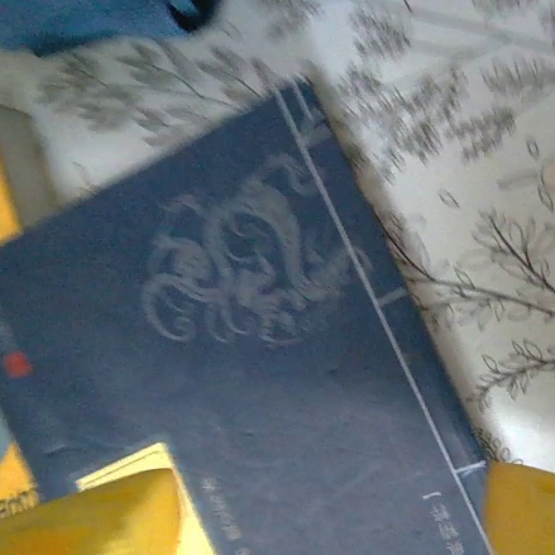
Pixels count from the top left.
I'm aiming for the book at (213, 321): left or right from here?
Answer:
left
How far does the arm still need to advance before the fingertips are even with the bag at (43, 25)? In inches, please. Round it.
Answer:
4 inches from the fingertips.
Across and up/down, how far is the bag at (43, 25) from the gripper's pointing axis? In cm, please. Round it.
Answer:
The sideways and vertical offset from the gripper's axis to the bag at (43, 25) is 9 centimetres to the left and 9 centimetres up.
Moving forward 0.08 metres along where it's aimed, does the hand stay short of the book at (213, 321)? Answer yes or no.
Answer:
No
